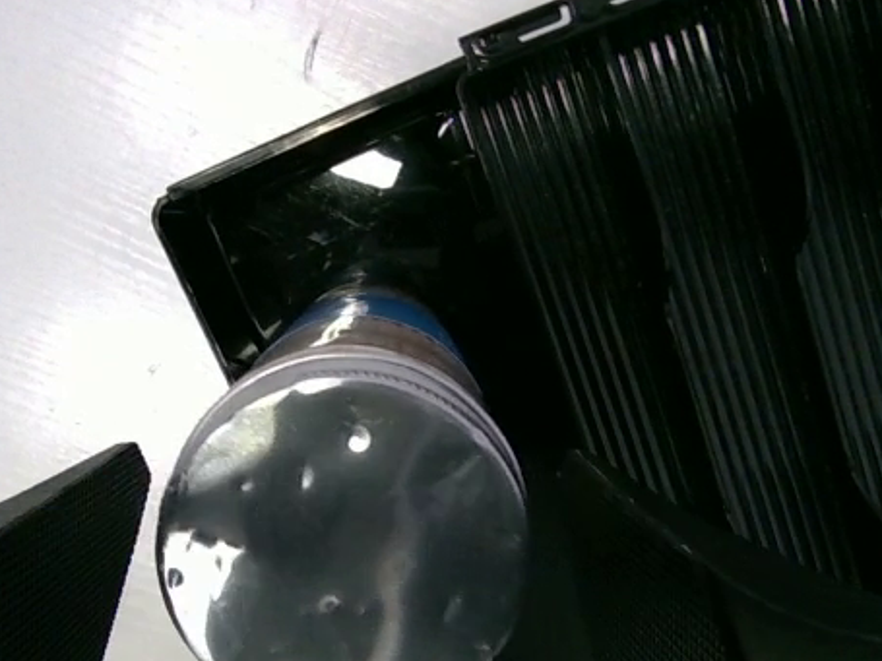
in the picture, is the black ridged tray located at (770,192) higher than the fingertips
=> yes
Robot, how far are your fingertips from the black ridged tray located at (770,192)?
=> 6.7 inches
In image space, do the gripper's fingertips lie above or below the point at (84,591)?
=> above
